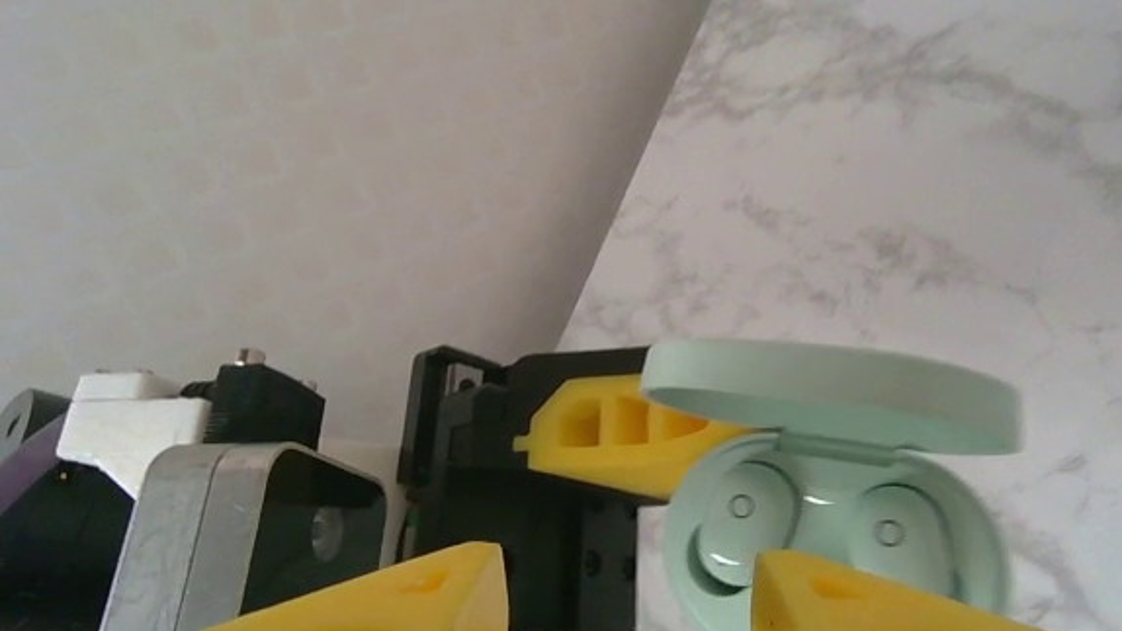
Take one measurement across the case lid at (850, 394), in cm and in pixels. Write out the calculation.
Real span: about 5.5 cm
Opposite edges: (645, 365), (1019, 419)
Span in pixels = sqrt((1019 - 645)^2 + (419 - 365)^2) = 378 px
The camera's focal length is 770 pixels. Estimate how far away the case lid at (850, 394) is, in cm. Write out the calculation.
Depth = focal length * real span / span in pixels = 770 * 5.5 / 378 = 11.2 cm
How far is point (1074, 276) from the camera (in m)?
0.414
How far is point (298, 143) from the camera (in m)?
0.630
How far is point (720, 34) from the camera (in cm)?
73.5
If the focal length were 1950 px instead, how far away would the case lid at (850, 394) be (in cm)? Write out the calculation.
Depth = focal length * real span / span in pixels = 1950 * 5.5 / 378 = 28.4 cm
